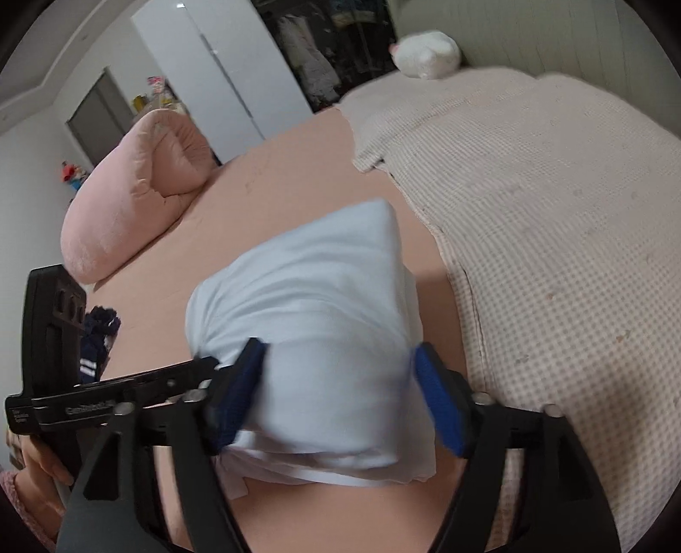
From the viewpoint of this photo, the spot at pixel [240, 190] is 691 mm away.
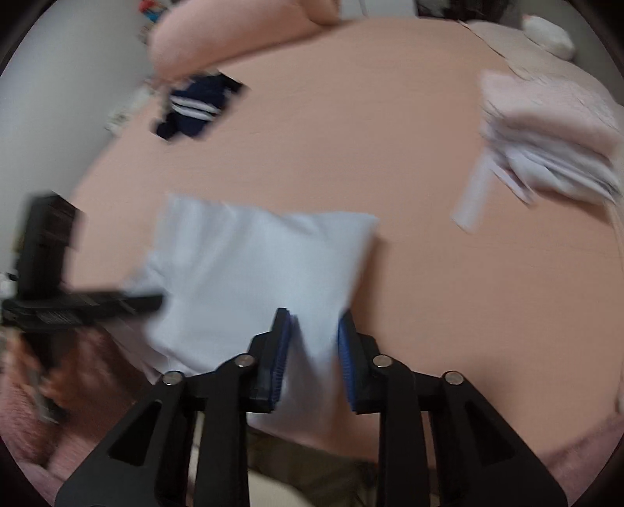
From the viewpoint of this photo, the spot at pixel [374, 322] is 168 mm away.
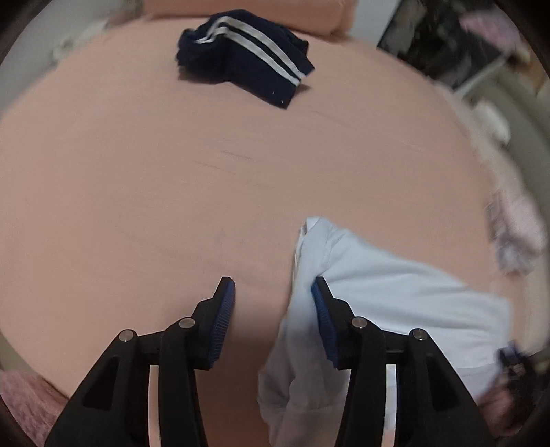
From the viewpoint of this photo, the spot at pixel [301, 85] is 273 mm away.
